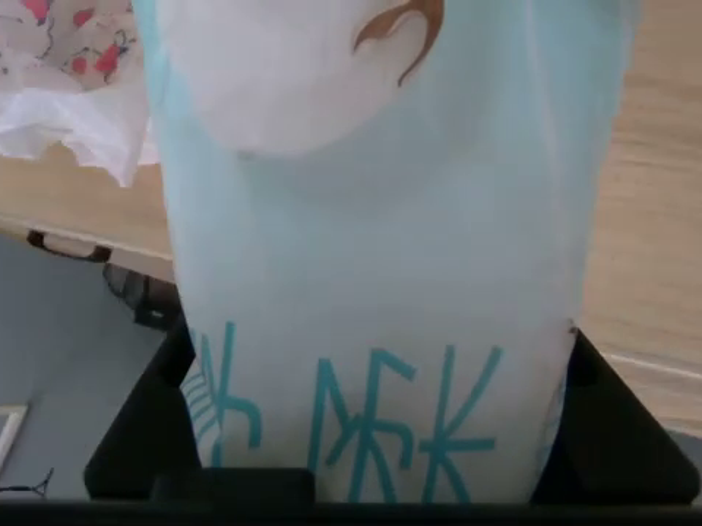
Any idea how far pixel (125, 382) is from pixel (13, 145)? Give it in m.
About 1.490 m, straight-line.
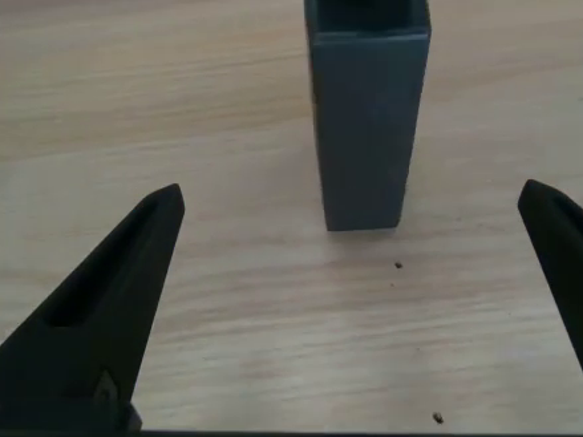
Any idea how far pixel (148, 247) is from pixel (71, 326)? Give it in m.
About 0.024 m, straight-line.
